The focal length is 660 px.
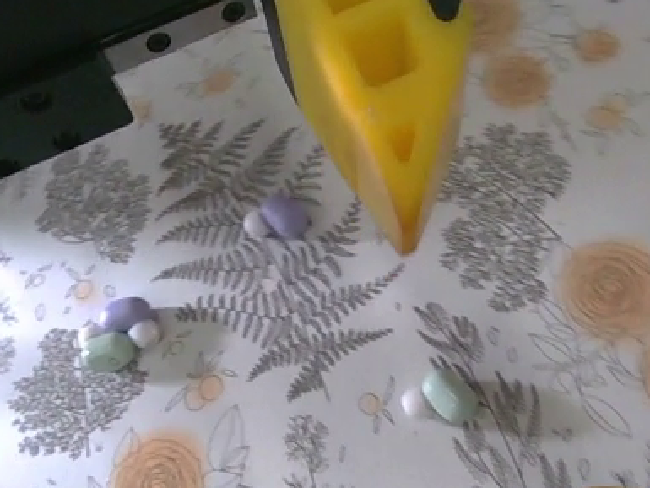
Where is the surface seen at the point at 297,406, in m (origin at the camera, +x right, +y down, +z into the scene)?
(-0.011, 0.064, 0.260)

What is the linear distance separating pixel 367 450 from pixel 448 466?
0.031 m

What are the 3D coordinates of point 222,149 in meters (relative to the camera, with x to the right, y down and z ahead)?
(-0.049, -0.045, 0.321)

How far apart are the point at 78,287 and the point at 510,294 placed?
19.4 centimetres

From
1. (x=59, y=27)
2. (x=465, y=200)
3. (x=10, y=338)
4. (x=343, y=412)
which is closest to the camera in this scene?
(x=59, y=27)

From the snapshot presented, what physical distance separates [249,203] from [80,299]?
8.9 cm

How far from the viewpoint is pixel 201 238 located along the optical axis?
11.93 inches

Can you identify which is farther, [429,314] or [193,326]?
[193,326]

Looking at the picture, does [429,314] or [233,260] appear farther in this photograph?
[233,260]

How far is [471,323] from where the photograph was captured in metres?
0.257

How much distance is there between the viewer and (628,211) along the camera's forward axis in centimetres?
26.0

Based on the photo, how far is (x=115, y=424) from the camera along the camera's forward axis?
0.905 ft

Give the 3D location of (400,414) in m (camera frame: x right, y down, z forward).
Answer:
(0.029, 0.065, 0.249)

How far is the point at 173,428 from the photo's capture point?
0.883ft

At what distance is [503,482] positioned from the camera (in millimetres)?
230

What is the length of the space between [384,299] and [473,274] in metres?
0.038

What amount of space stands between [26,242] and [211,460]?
0.485ft

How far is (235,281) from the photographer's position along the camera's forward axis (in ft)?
0.950

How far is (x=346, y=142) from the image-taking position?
0.370ft

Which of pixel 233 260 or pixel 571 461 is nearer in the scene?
pixel 571 461

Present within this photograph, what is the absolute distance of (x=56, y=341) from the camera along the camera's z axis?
0.299m

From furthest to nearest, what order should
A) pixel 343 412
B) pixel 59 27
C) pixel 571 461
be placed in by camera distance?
pixel 343 412 → pixel 571 461 → pixel 59 27

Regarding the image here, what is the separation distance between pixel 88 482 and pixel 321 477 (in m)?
0.098
